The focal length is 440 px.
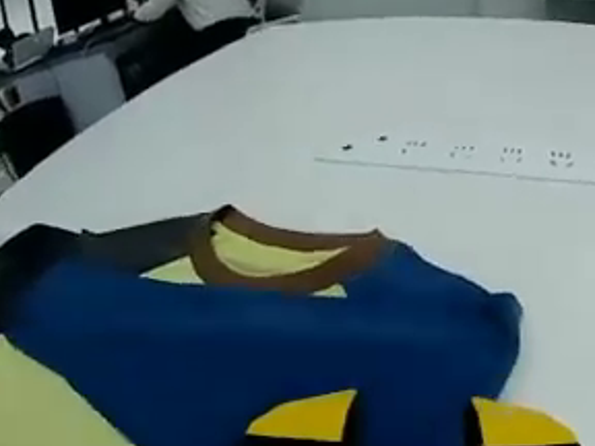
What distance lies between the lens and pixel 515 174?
29.9 cm

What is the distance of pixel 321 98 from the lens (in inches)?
19.98

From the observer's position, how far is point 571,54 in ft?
1.662

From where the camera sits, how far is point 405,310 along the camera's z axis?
0.215 metres

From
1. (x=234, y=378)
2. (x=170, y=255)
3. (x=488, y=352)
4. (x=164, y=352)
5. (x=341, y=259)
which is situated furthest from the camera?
(x=170, y=255)

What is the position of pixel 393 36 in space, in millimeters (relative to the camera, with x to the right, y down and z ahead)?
(159, -332, 708)

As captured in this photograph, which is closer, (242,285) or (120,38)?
(242,285)

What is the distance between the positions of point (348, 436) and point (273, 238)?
0.216 meters

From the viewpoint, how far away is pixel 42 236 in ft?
1.169

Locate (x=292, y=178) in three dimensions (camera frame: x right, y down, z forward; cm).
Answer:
(-0.5, -3.7, 36.4)

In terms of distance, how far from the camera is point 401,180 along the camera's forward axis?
327 millimetres

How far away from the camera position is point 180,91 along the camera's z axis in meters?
0.675

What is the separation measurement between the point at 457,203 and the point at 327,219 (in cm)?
9.2

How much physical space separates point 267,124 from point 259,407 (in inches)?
13.44

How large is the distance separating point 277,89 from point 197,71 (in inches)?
11.02

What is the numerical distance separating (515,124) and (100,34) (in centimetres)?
226.2

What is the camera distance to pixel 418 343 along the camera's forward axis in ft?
0.641

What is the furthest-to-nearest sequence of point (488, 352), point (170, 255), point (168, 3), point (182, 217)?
point (168, 3) → point (182, 217) → point (170, 255) → point (488, 352)

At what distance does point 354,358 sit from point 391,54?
533 mm

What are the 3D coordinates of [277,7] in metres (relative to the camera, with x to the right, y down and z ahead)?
(-0.150, -1.104, 2.071)

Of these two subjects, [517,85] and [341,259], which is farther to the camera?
[517,85]

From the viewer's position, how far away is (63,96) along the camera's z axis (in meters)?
2.095

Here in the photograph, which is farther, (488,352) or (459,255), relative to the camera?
(459,255)
